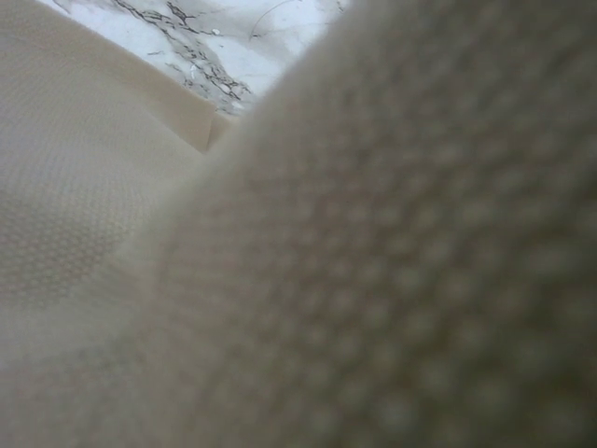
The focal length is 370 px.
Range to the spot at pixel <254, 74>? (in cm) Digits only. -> 23.3
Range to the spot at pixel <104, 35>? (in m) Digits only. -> 0.218
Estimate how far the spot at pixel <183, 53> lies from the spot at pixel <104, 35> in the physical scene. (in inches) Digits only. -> 1.8
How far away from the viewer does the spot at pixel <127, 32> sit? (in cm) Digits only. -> 22.0
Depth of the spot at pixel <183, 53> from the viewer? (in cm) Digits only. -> 22.5
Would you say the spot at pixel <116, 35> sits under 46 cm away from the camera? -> yes
